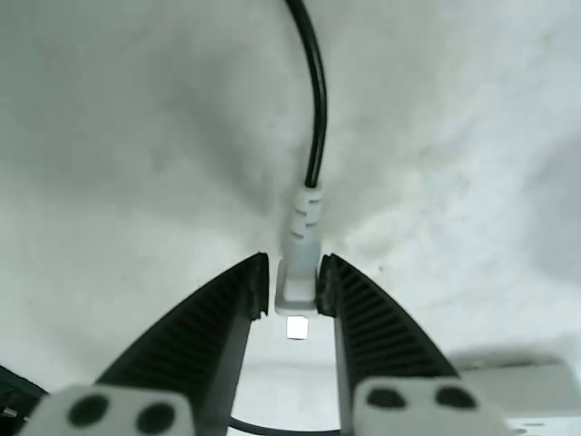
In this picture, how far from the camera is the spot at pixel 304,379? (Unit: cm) 19.1 centimeters
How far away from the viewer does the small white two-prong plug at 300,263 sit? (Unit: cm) 12.5 centimeters
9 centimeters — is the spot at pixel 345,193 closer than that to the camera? no
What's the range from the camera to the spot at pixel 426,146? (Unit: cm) 10.9 centimeters
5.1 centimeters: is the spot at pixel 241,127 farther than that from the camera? yes
